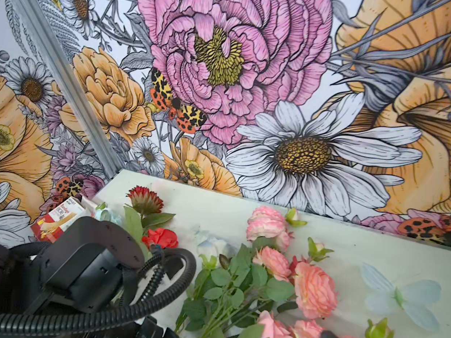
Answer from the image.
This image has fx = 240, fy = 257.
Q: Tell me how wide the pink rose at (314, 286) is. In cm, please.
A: Probably around 5.5 cm.
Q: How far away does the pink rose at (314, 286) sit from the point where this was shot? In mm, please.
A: Somewhere near 351 mm.
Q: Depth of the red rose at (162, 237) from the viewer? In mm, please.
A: Close to 520 mm.
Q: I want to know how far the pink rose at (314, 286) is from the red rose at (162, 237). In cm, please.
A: About 29.8 cm, straight-line.
